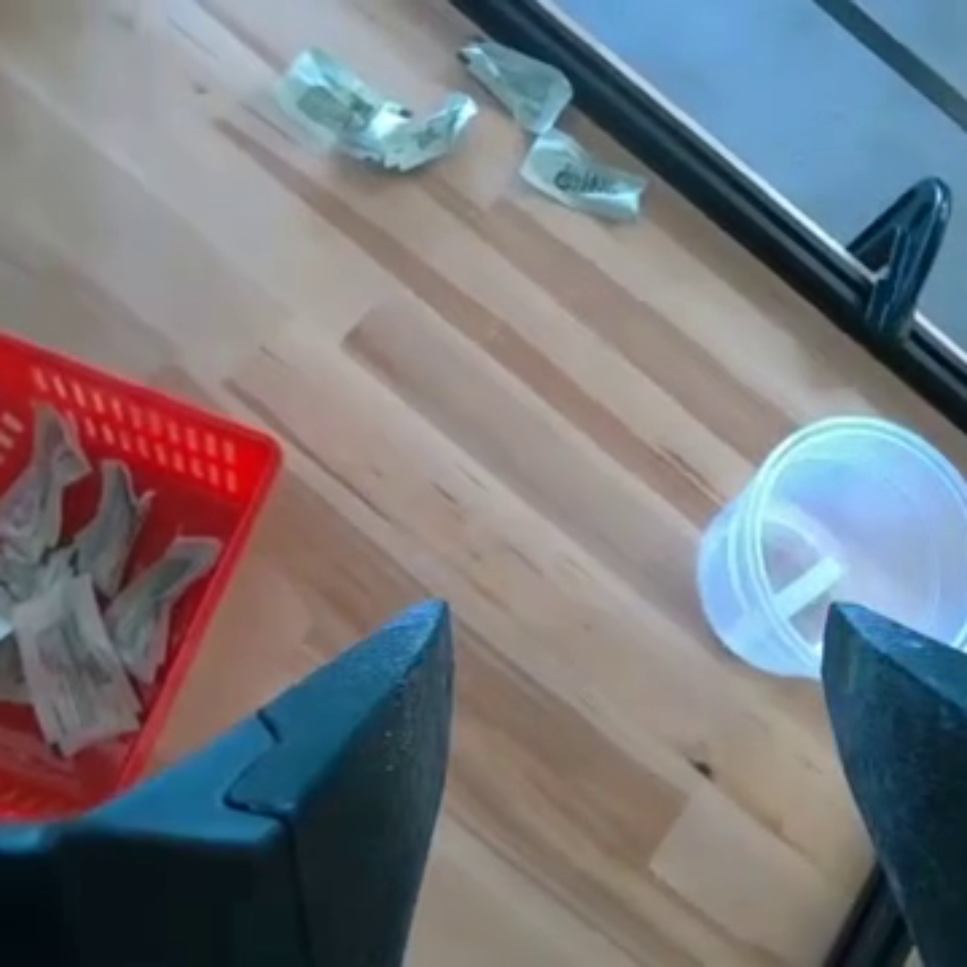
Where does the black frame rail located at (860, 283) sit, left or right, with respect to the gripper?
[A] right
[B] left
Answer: A
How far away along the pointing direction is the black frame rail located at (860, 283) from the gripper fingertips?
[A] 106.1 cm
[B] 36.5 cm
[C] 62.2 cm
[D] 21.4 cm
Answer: B
